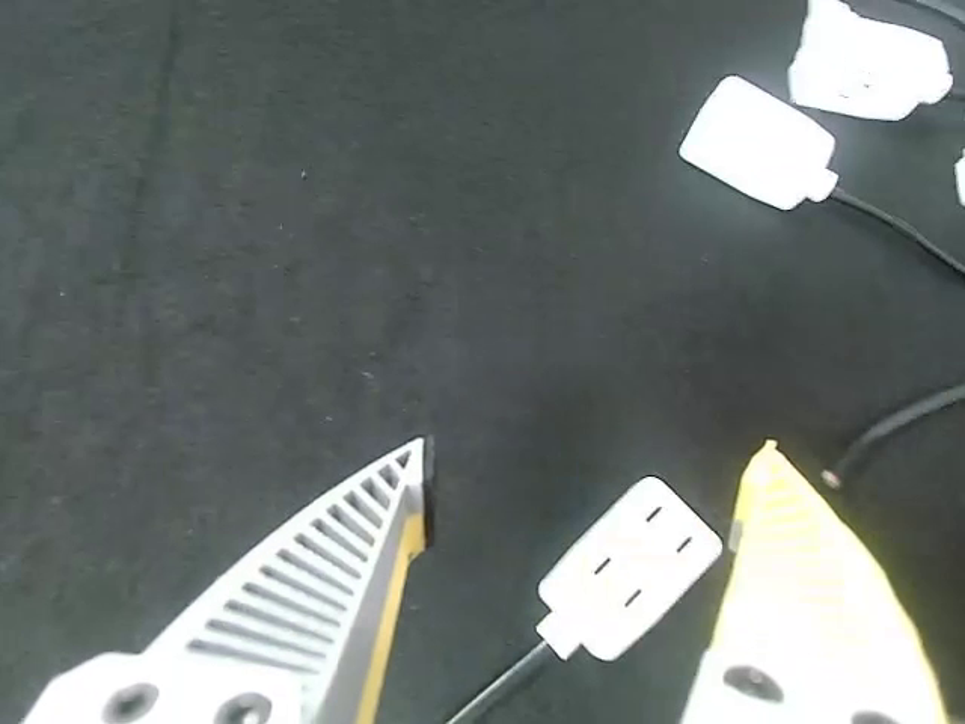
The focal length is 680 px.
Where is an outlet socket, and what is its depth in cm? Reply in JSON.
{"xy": [634, 566], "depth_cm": 22.8}
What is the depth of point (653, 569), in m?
0.228
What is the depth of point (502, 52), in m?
0.327
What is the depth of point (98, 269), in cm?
26.0
